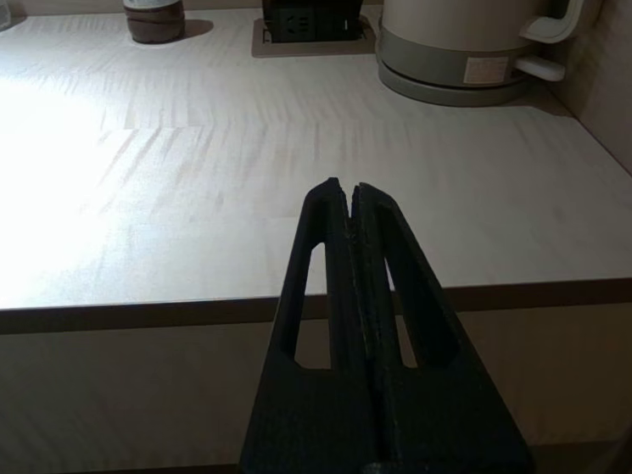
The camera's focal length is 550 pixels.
Which one is closer up, pixel (246, 148) or pixel (81, 68)?
A. pixel (81, 68)
B. pixel (246, 148)
-> B. pixel (246, 148)
Which object lies further away from the lens, pixel (223, 432) or pixel (284, 44)?
A. pixel (223, 432)
B. pixel (284, 44)
-> B. pixel (284, 44)
Seen from the camera, which is farther off, pixel (70, 138) or pixel (2, 259)?
A. pixel (2, 259)
B. pixel (70, 138)
-> B. pixel (70, 138)
Work out how far pixel (43, 243) is from pixel (246, 148).
A. 724 mm
B. 261 mm
C. 157 mm
D. 435 mm
-> C. 157 mm
Estimate the distance from the camera to pixel (43, 243).
A. 108 mm
B. 566 mm
C. 187 mm
D. 326 mm
-> D. 326 mm
